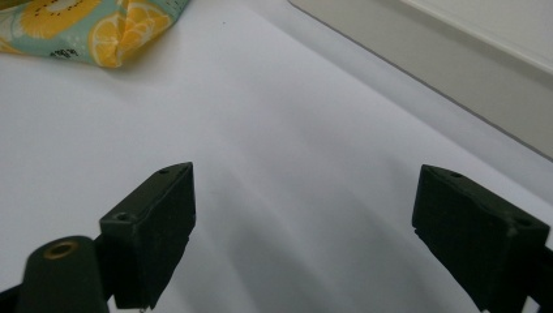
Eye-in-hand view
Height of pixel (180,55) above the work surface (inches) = 0.0
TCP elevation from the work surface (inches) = 0.6
